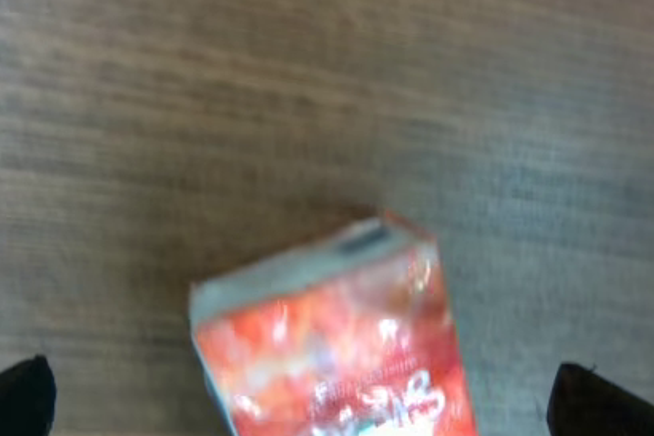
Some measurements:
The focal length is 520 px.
- Lateral shift needed to align the end effector with the small red carton at (330, 350) (centimetres)? Digits only. Use signs: + is right.
= 0.6
